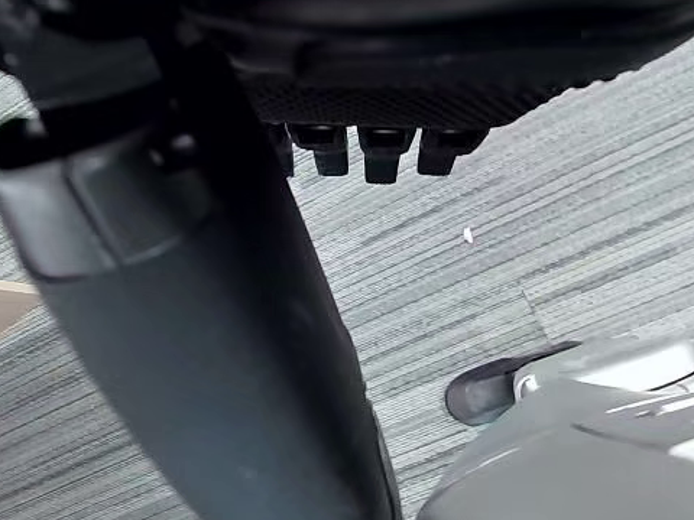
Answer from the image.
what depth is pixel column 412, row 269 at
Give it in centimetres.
It's roughly 59.9cm from the lens.
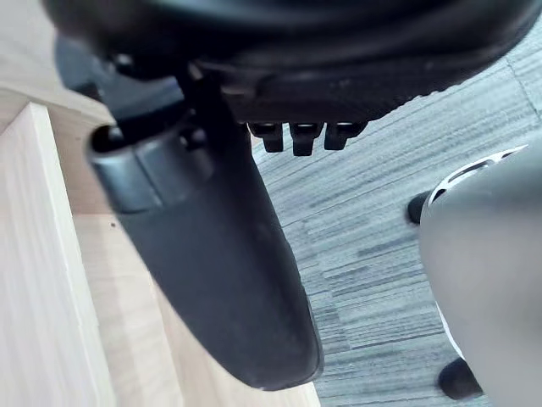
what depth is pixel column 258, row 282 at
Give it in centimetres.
It's roughly 6.0cm from the lens.
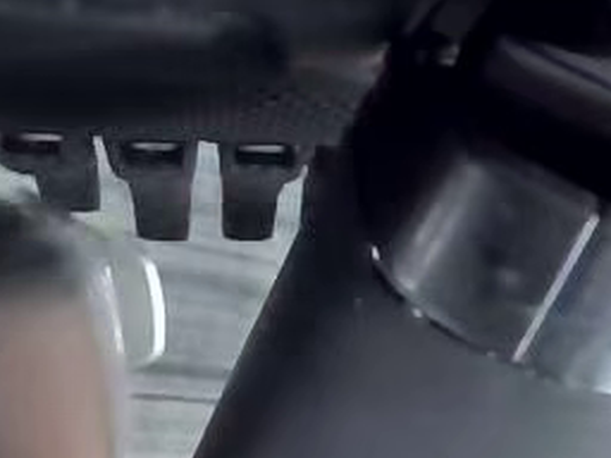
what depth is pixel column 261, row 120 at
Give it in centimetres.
It's roughly 8.1cm from the lens.
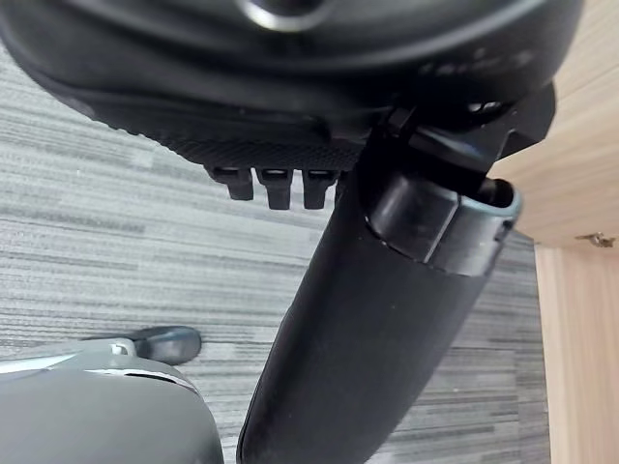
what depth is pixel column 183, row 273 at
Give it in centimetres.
It's roughly 55.5cm from the lens.
